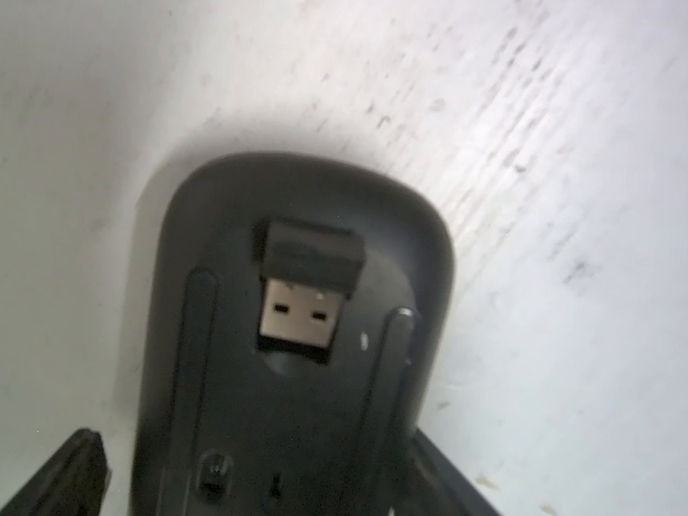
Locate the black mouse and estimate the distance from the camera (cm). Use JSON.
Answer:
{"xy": [293, 424], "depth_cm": 7.6}

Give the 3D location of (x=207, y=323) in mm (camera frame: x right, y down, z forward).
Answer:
(-25, 11, 69)

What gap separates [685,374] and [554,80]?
6.5 centimetres

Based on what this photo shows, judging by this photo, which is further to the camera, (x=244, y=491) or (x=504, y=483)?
(x=504, y=483)

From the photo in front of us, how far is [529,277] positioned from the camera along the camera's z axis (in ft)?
0.313

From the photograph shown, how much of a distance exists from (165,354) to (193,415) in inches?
0.47

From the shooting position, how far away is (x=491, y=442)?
0.107 metres

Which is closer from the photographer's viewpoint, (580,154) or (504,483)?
(580,154)

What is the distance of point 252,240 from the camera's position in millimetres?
66

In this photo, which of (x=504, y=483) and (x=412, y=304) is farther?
(x=504, y=483)

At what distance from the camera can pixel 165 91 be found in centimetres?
7.4

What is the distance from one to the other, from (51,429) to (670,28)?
0.157 meters

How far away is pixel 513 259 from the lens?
9.4cm

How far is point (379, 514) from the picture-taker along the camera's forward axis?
0.085 metres

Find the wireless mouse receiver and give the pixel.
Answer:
(307,269)

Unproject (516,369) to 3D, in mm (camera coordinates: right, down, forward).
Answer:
(35, 22, 102)

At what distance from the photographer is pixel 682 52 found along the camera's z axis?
3.33 inches

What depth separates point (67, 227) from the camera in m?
0.080

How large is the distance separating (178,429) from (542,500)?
3.45 inches
